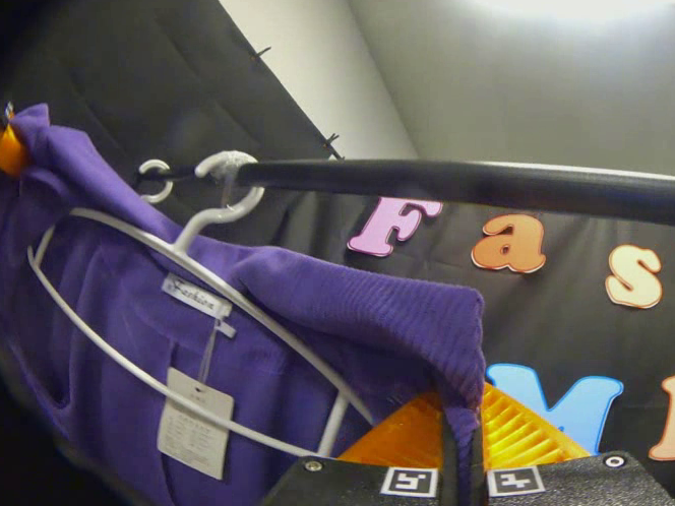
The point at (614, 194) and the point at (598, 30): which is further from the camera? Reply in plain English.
Between the point at (614, 194) and the point at (598, 30), the more distant from the lens is the point at (598, 30).
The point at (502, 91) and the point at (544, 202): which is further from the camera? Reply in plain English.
Between the point at (502, 91) and the point at (544, 202), the more distant from the lens is the point at (502, 91).
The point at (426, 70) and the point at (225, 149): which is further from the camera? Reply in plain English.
Between the point at (426, 70) and the point at (225, 149), the more distant from the lens is the point at (426, 70).
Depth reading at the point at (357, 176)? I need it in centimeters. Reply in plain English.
The estimated depth of the point at (357, 176) from the camera is 14.2 cm.
